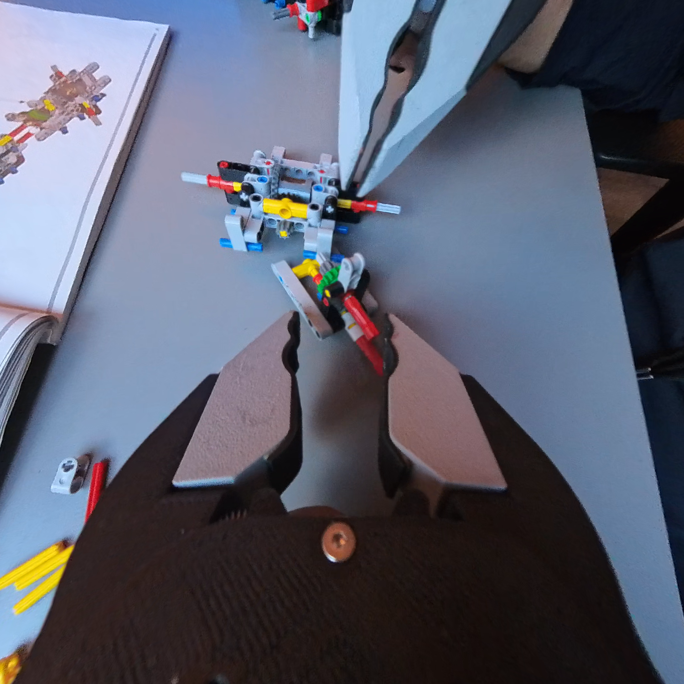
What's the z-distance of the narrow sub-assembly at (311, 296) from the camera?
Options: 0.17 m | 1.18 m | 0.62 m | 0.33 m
0.17 m
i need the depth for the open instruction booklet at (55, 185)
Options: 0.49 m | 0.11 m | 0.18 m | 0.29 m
0.18 m
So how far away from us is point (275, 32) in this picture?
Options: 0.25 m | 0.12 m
0.25 m
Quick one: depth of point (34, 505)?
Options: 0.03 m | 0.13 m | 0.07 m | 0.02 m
0.13 m
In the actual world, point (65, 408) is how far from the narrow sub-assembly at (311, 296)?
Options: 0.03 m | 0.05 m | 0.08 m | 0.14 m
0.14 m
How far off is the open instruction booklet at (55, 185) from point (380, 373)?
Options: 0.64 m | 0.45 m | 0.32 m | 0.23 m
0.23 m
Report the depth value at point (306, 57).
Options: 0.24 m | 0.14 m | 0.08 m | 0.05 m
0.24 m
